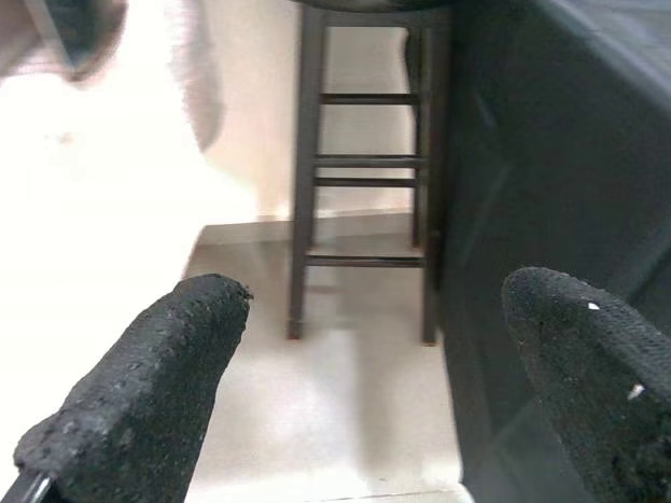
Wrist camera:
What's the distance to the surface at (634, 83) from the camera position in meters? A rough figure will do. Digits only.
0.28
For the log: distance between the surface at (9, 101) and the surface at (150, 326) in meters? A rough figure will do. Digits only.
0.21
How far is the surface at (602, 490) from where the picture was taken in meters? A rough figure will do. Digits only.
0.07
Can you tell if the surface at (630, 371) is closer to the camera than the surface at (95, 61)? Yes or no?
Yes
How much larger is the depth of the surface at (9, 101) than that of the surface at (150, 326) in meters? A rough figure will do. Digits only.
0.14
How far is the surface at (168, 304) away from the surface at (634, 83) in meters? A rough figure will do. Digits only.
0.33
depth of the surface at (168, 304)
Answer in meters. A rough figure will do. Digits only.
0.08
